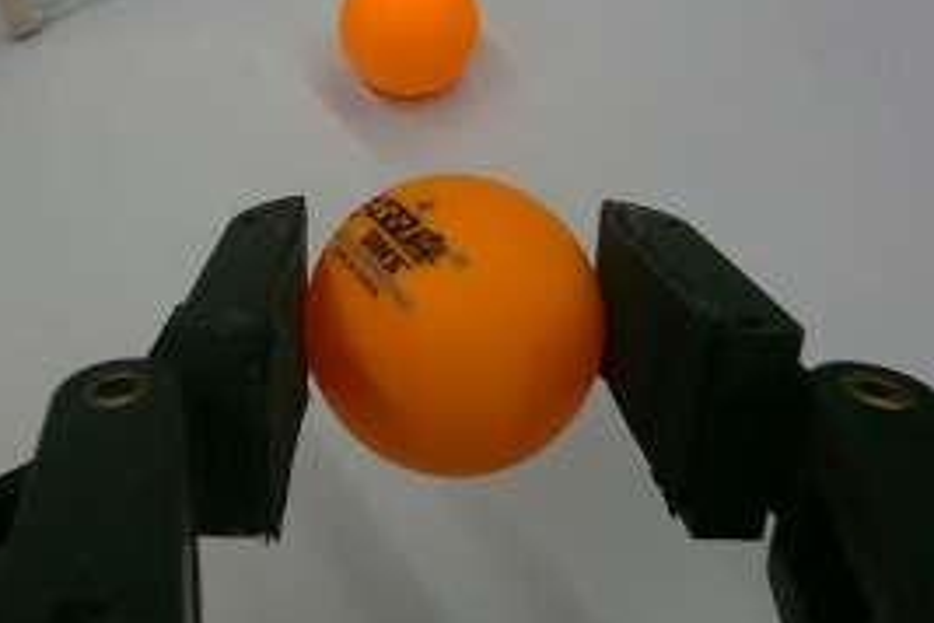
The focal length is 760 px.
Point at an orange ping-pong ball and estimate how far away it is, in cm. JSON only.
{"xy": [456, 299], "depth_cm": 7.1}
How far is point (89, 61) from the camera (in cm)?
23.5
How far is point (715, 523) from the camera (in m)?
0.07
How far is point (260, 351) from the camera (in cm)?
6.8
